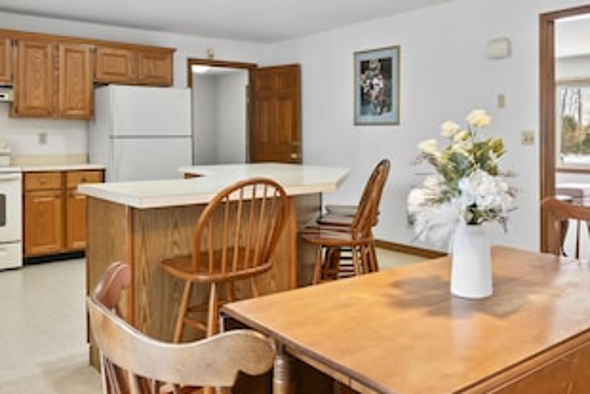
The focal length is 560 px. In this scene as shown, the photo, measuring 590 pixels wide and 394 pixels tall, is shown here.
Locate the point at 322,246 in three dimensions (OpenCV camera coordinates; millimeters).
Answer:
(164, 262, 3049)

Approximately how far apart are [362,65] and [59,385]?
404 cm

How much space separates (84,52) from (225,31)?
150cm

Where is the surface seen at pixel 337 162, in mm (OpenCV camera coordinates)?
(501, -391, 6187)

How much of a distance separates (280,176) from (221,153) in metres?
5.37

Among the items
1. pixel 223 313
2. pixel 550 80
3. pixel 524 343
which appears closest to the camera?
pixel 524 343

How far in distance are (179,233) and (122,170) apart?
2.99 meters

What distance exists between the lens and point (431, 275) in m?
1.69

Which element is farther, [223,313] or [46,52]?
[46,52]

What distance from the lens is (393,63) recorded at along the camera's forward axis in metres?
5.33

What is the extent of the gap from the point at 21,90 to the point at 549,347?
540 cm

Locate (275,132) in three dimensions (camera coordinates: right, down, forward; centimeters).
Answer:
(-21, -79, 679)

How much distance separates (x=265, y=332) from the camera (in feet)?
4.20

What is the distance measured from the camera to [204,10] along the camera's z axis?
5.32 m

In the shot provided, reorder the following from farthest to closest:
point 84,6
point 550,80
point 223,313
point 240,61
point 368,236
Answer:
point 240,61, point 84,6, point 550,80, point 368,236, point 223,313

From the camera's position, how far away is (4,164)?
218 inches

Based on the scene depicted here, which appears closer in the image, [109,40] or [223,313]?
[223,313]

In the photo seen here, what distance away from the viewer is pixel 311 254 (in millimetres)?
3523

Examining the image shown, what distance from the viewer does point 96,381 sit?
2853 millimetres

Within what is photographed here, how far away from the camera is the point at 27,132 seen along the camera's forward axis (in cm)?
575

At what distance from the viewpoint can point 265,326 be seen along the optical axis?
1.30 meters

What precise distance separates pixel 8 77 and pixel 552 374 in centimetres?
544

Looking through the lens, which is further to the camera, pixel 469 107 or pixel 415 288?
pixel 469 107
